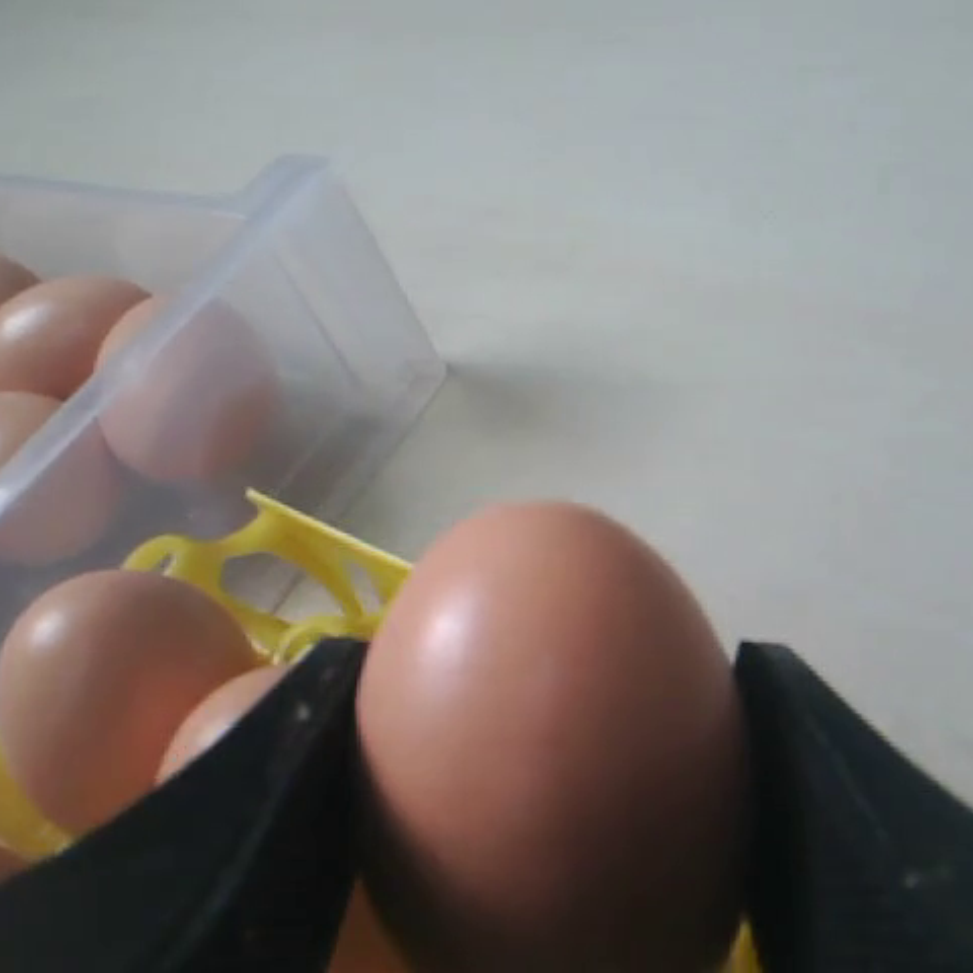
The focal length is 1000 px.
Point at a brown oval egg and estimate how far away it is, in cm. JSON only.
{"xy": [189, 414], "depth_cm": 22.4}
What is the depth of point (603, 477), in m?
0.24
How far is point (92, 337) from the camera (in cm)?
26.8
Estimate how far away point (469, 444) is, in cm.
26.6
